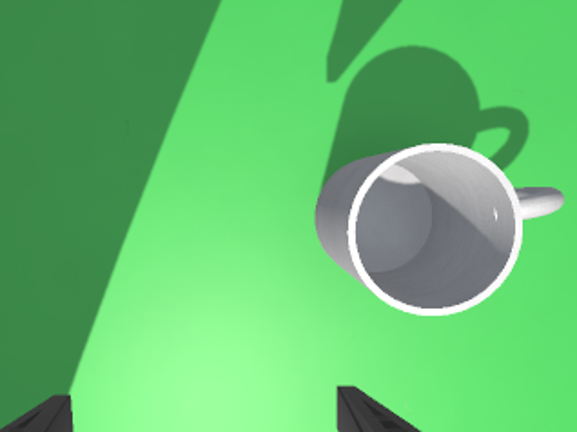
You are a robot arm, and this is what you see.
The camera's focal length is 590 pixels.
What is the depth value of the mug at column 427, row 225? That's 0.356 meters.
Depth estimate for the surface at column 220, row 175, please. I'd estimate 0.348 meters.
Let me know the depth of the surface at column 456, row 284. About 0.278 meters from the camera.
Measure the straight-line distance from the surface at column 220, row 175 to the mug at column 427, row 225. Estimated: 0.124 meters.
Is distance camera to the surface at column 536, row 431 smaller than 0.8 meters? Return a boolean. True
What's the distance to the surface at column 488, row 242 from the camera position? The depth is 0.275 meters.
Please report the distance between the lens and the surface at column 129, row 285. It's 0.347 meters away.
